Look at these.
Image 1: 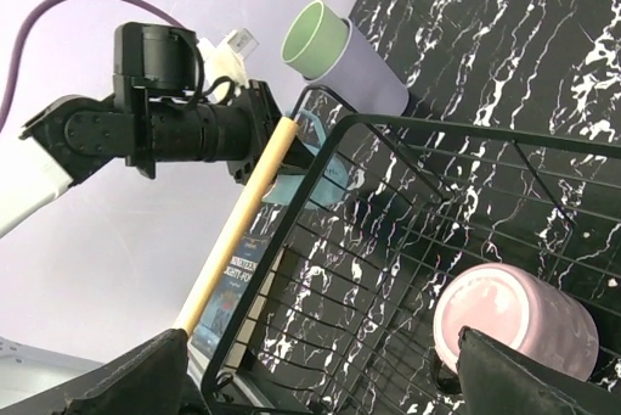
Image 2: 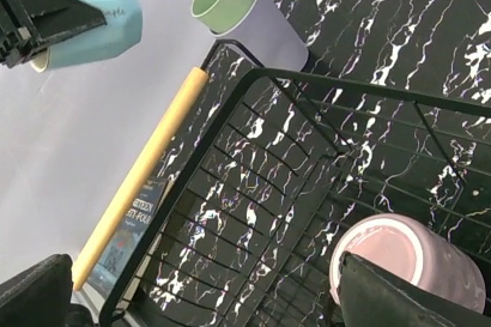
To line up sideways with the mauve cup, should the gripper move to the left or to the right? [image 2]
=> right
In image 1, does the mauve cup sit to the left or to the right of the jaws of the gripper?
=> right
